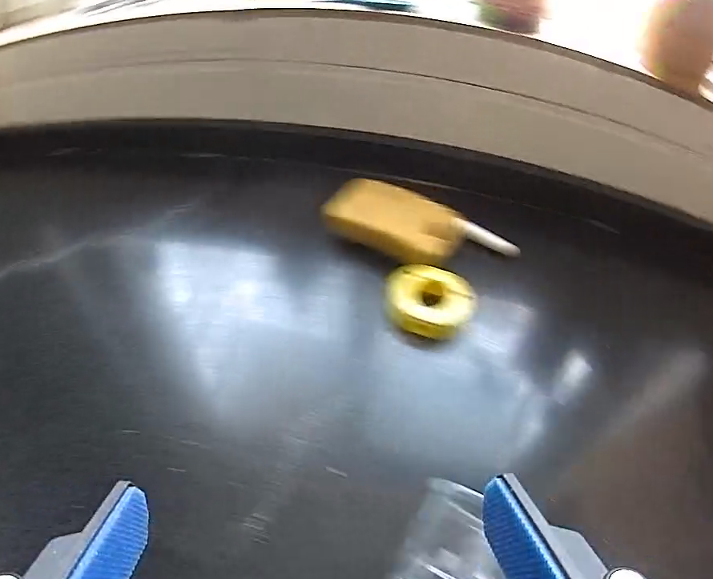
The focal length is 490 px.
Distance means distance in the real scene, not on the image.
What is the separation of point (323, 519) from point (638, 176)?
42.9 centimetres

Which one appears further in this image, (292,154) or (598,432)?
(292,154)

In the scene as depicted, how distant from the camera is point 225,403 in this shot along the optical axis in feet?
1.04

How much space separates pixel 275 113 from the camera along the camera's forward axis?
1.572 feet

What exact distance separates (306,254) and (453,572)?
27.3 cm

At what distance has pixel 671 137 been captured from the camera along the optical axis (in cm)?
38.9

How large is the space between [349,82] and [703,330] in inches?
16.01

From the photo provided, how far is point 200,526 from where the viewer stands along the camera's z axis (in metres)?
0.26

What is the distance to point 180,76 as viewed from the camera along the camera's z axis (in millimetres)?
461

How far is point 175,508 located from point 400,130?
0.39m

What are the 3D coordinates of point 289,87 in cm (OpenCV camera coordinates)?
(-6.2, -20.1, 45.5)

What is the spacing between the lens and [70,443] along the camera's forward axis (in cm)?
28.8

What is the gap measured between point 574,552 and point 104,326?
0.37 m

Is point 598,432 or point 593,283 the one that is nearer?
point 598,432

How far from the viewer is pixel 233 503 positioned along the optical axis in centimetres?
27.2

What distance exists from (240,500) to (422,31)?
1.297ft

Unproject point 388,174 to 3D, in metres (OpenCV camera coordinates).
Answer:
(0.033, -0.116, 0.489)

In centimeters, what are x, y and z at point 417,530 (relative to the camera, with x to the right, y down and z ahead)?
(3.9, 14.1, 26.5)

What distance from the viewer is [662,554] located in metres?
0.25

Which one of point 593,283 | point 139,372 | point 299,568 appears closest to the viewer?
point 299,568

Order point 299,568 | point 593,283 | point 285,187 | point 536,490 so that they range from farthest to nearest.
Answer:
point 285,187 > point 593,283 > point 536,490 > point 299,568

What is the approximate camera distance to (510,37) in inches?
14.65
